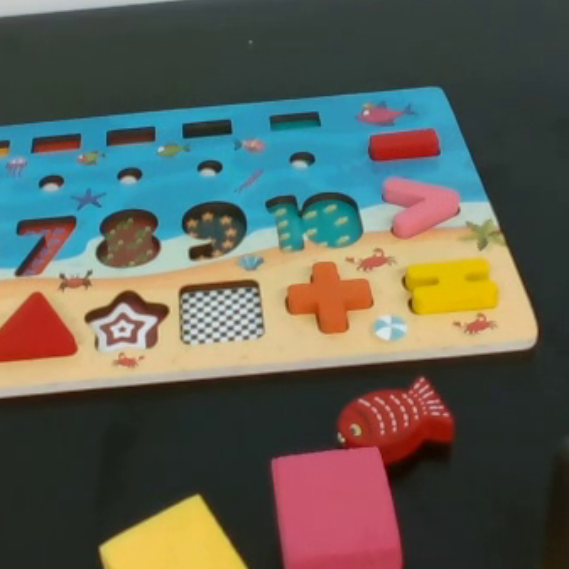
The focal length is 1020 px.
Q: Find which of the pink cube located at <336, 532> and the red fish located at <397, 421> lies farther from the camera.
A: The red fish.
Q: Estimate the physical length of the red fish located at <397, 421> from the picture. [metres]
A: Roughly 0.045 meters.
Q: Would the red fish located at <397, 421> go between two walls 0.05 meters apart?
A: Yes.
